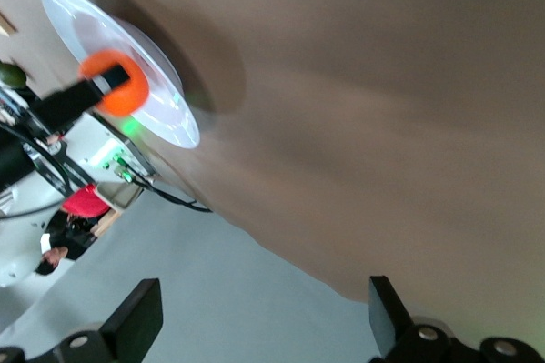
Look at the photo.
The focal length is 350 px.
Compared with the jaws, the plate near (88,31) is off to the left.
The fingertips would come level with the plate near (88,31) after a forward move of 9.4 inches.
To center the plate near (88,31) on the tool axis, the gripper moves 8.1 inches left and 6.5 inches up.
